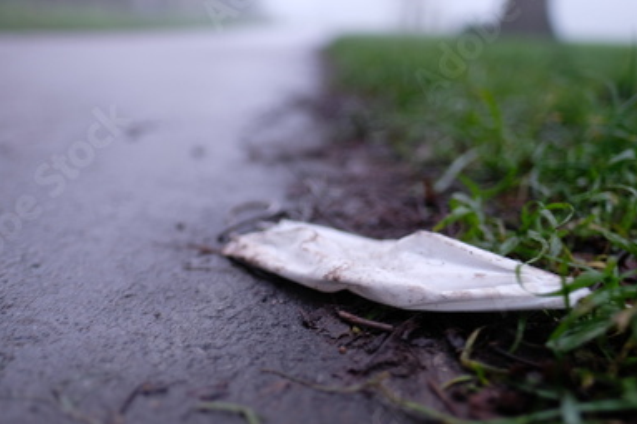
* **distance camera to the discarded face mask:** 301 millimeters
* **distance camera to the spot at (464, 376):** 250 millimeters
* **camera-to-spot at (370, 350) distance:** 270 millimeters
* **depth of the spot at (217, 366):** 261 millimeters
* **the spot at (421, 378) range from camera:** 253 millimeters
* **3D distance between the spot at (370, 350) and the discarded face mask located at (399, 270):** 49 millimeters
